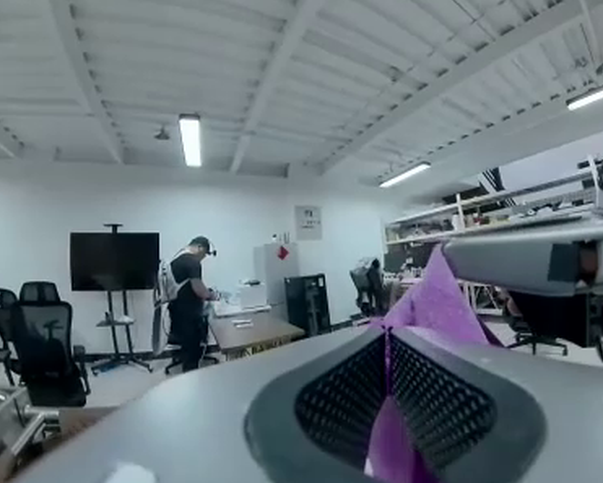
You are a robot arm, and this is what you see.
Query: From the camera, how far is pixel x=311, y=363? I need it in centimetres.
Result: 8.7 centimeters
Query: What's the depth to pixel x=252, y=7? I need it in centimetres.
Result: 149.3 centimeters
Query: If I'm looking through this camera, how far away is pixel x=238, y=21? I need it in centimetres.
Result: 162.9 centimeters
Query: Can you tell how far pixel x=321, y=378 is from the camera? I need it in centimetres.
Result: 7.8 centimeters
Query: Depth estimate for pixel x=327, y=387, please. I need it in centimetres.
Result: 8.1 centimeters
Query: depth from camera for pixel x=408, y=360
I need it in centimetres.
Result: 8.9 centimeters
